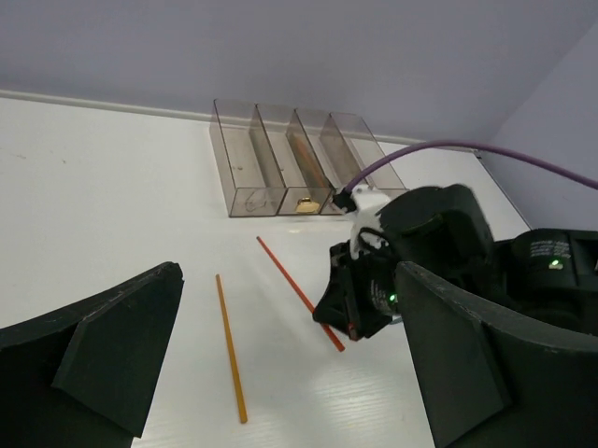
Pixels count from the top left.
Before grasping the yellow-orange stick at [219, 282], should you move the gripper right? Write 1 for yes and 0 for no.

0

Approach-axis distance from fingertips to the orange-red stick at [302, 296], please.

16.9 cm.

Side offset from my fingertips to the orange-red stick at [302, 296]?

Right by 0.7 cm.

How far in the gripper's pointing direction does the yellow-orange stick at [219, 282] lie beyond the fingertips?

17.2 cm.

